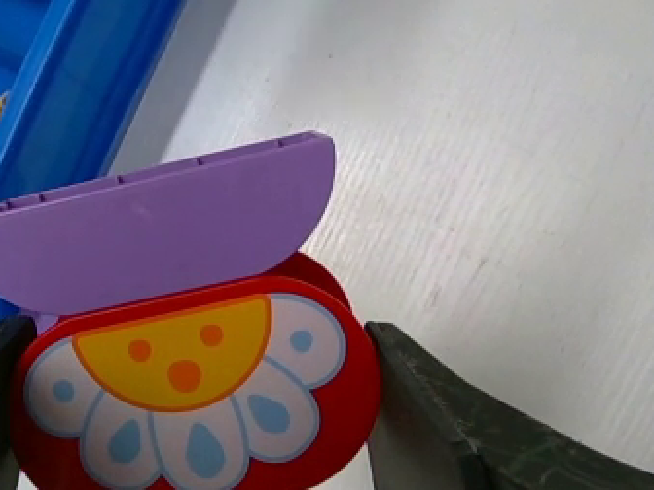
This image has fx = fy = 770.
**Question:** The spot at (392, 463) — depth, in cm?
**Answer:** Roughly 12.2cm.

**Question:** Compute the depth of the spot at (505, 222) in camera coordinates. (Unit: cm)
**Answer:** Its depth is about 33.1cm.

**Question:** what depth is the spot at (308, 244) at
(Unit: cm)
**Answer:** 34.3cm.

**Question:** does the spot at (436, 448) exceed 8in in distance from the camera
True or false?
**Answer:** False.

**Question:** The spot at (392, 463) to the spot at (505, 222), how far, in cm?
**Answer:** The distance is about 22.3cm.

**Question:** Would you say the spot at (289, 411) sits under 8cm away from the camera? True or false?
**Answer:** False.

